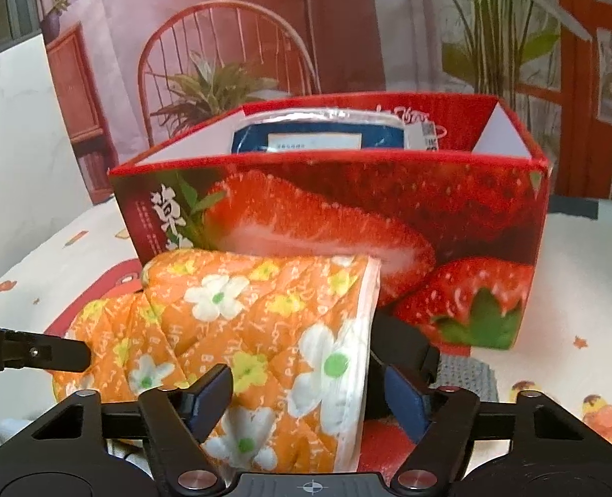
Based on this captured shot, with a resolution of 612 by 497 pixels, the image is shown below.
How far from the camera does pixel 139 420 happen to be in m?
0.078

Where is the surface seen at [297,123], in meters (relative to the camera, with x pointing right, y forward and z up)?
(-0.008, 0.352, 0.122)

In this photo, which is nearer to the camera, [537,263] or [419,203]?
[419,203]

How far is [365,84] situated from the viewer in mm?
568

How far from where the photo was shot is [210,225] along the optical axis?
25.7 centimetres

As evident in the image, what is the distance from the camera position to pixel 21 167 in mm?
931

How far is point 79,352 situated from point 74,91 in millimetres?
885

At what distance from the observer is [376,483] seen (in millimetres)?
53

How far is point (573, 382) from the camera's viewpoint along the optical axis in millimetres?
184

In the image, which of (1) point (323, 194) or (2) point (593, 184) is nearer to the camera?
(1) point (323, 194)

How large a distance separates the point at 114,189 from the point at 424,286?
0.247 metres

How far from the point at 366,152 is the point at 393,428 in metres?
0.152

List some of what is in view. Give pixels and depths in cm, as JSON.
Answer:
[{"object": "white label", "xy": [321, 135], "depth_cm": 34.6}]

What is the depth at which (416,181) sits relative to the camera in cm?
18.6

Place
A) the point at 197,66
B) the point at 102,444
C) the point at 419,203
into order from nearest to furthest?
1. the point at 102,444
2. the point at 419,203
3. the point at 197,66

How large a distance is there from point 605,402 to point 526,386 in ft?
0.195

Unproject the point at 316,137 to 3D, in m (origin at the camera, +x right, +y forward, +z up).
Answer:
(0.009, 0.347, 0.106)

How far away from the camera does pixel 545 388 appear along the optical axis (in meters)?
0.187
